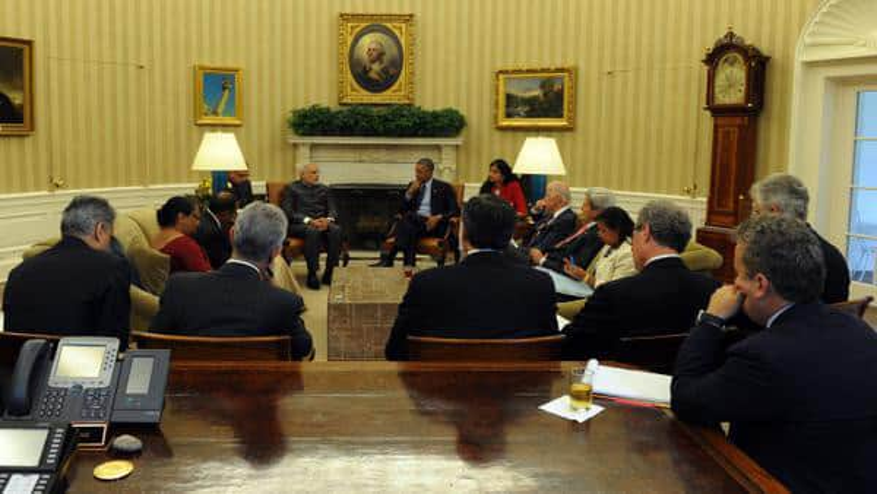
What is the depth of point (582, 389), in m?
2.35
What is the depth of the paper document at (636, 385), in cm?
257.0
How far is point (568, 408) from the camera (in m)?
2.36
